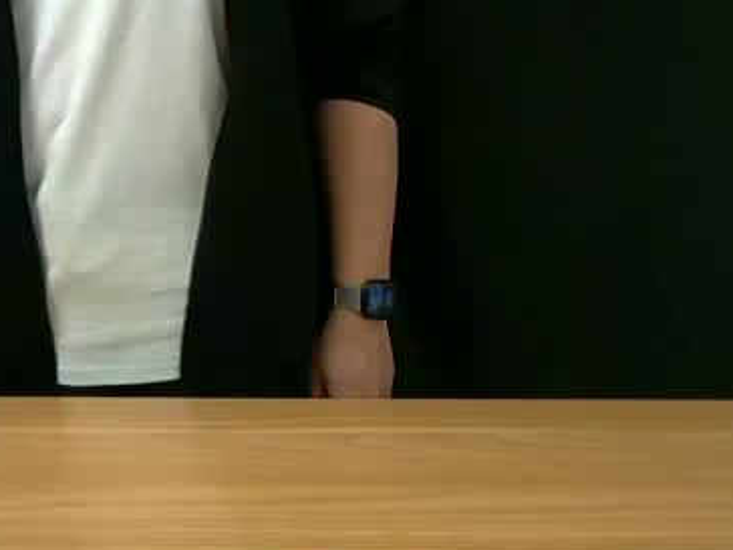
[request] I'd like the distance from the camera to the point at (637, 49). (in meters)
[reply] The camera is 0.830 meters from the point at (637, 49).
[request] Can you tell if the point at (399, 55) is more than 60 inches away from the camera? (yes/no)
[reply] No
